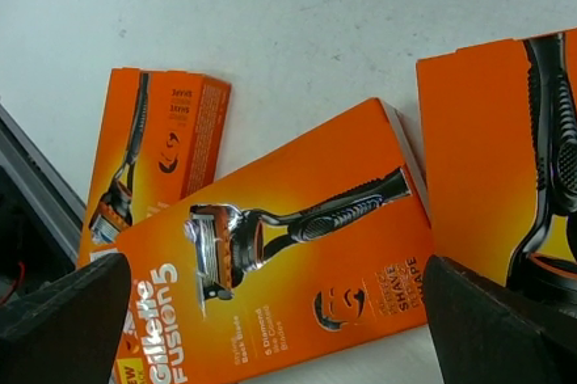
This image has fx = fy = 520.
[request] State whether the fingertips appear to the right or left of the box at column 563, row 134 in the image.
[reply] left
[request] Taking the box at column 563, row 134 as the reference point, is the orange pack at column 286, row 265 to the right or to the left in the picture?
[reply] left
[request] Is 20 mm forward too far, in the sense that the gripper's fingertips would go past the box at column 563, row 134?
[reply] no
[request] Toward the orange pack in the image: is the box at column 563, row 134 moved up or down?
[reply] down
